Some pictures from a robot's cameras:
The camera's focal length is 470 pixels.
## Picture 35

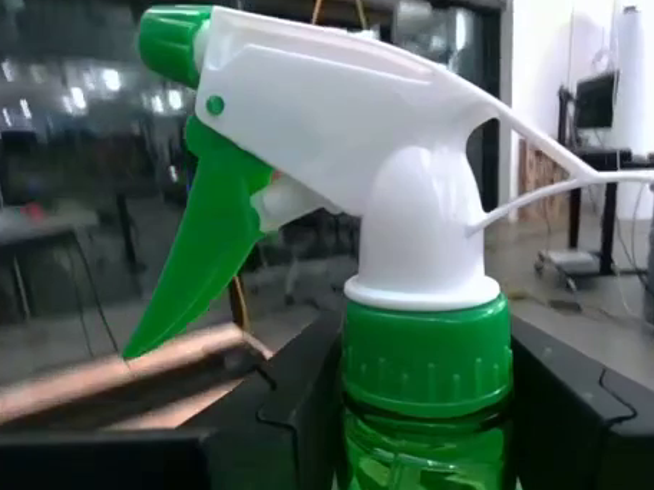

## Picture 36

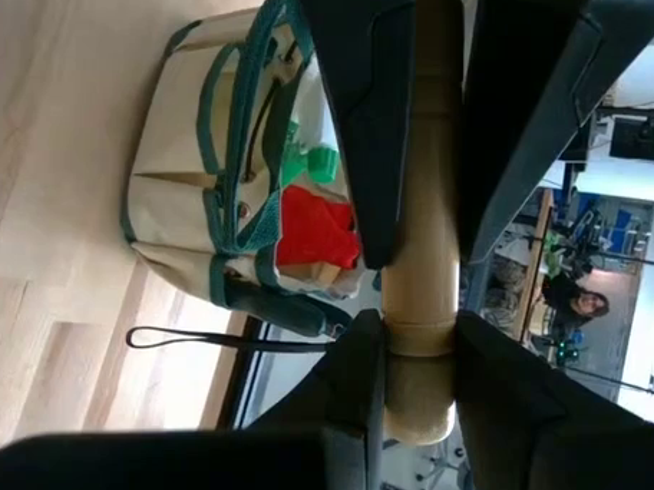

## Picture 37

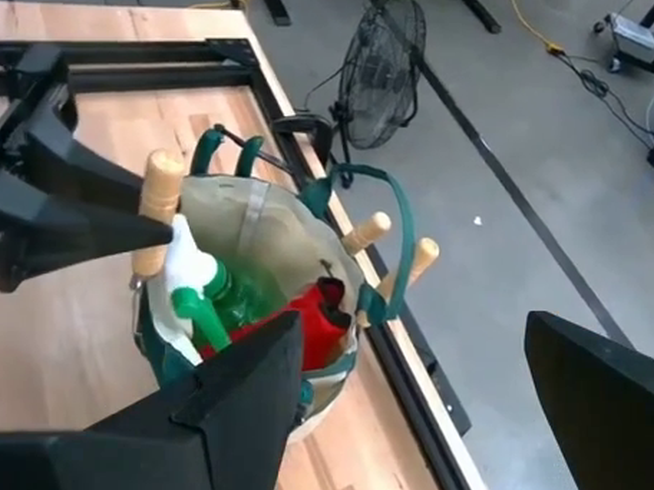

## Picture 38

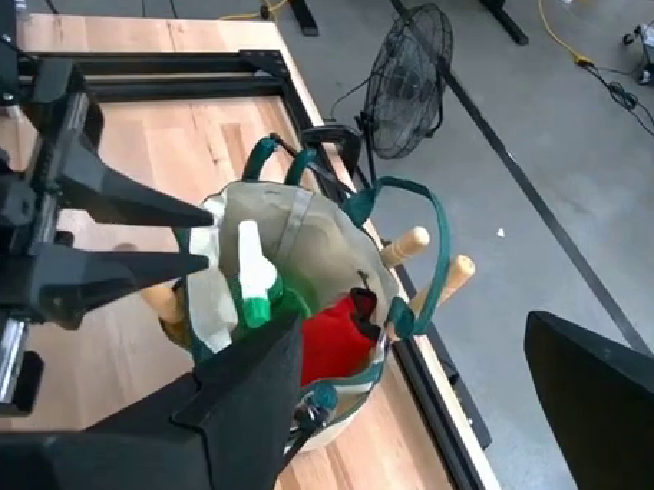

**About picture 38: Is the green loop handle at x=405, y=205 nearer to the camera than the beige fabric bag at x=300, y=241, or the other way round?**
The beige fabric bag

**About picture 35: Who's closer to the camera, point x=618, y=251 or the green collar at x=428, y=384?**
The green collar at x=428, y=384

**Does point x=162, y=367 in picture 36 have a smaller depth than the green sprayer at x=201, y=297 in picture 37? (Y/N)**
N

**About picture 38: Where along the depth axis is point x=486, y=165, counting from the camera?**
2.04 m

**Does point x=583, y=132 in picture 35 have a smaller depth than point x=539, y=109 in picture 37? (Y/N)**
N

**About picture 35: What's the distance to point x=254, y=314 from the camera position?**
3.18 m

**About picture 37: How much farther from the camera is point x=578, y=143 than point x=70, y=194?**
2.06 m

